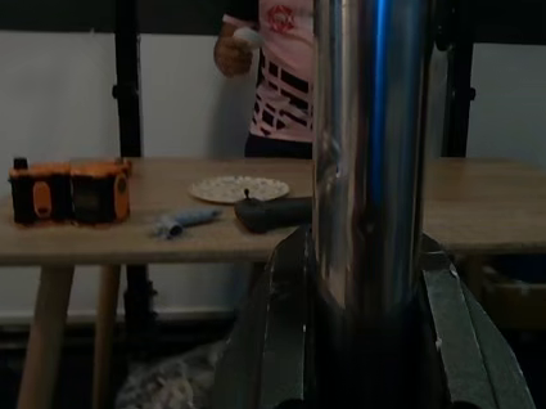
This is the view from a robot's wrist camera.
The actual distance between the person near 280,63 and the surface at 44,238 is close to 65.3 cm.
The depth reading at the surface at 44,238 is 67.1 cm.
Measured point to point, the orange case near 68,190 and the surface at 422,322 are 67.8 cm apart.
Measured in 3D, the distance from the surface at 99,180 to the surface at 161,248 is 12.7 cm.
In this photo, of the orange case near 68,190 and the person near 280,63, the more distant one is the person.
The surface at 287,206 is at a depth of 69.3 cm.
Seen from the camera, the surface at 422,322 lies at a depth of 7.3 cm.
